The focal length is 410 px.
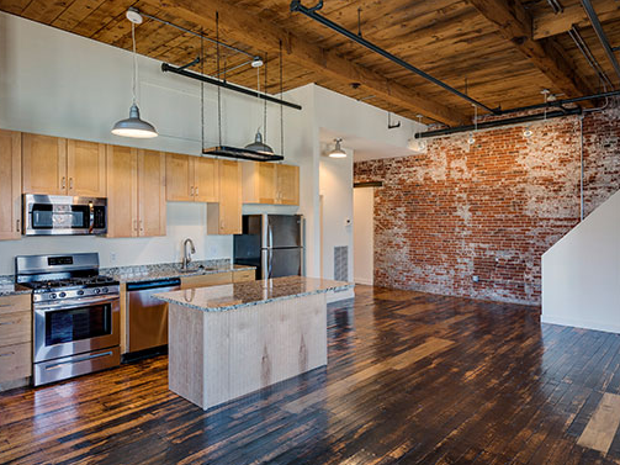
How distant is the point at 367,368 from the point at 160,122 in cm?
403

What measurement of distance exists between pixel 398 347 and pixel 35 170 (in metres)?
4.36

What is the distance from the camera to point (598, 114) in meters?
6.87

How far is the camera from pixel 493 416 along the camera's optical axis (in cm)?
322

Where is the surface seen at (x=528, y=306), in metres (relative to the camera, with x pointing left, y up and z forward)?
(-3.96, -1.34, 7.48)

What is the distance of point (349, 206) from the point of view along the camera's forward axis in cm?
868

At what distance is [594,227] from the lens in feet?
19.5

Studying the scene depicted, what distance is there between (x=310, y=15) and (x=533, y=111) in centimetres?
574

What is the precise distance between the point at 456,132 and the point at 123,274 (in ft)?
21.6

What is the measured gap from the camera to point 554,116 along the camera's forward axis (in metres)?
6.97

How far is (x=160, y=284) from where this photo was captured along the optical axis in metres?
4.75

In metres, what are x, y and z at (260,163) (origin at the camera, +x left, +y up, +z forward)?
(0.73, 1.01, 6.11)

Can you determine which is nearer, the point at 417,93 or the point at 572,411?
the point at 572,411

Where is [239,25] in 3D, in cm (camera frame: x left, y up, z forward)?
(71, 210, 422)

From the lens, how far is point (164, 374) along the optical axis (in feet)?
13.7

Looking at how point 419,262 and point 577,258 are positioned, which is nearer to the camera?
point 577,258

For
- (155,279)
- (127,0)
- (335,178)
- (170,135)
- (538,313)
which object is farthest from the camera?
(335,178)

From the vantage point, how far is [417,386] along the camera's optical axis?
12.5ft

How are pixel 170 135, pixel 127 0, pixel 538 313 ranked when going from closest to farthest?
1. pixel 127 0
2. pixel 170 135
3. pixel 538 313

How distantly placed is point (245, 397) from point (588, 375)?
3.38 metres

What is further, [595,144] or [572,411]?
[595,144]

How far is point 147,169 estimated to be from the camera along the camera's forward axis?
4944mm

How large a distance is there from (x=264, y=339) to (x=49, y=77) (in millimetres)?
3676
